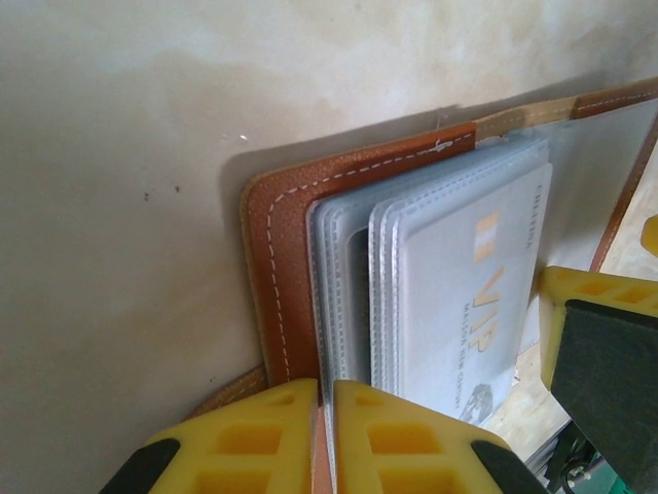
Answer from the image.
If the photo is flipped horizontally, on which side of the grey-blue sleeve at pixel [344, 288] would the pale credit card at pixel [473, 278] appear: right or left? Left
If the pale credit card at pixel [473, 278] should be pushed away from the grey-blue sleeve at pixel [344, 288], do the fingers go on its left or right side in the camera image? Left
